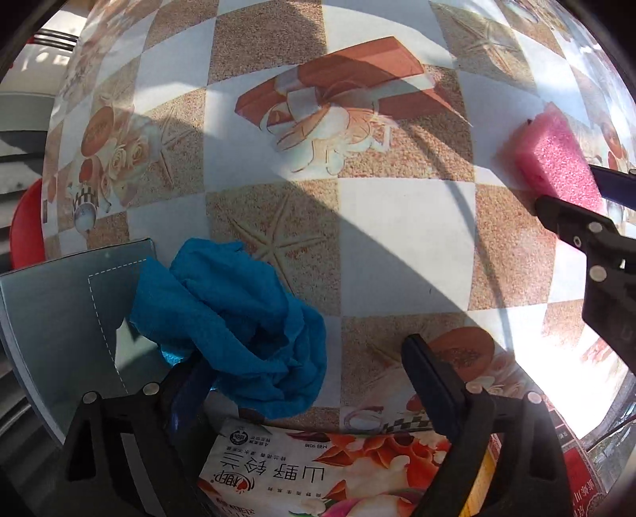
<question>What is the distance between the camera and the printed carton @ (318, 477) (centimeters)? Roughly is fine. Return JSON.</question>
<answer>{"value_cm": 10}</answer>
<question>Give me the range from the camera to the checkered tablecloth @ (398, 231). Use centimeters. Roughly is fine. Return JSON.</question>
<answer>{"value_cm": 10}</answer>
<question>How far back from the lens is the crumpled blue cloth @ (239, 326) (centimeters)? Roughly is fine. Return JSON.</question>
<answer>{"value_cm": 9}</answer>
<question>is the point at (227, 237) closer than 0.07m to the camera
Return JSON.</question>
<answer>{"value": false}</answer>
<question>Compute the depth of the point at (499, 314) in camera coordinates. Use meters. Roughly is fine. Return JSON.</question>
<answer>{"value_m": 0.10}</answer>
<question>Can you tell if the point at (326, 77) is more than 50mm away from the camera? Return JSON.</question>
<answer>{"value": true}</answer>
